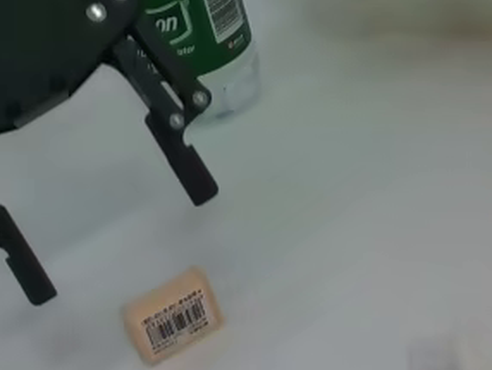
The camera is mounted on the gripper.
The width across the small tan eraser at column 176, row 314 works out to 3.3 cm.
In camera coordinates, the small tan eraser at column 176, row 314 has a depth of 36.6 cm.
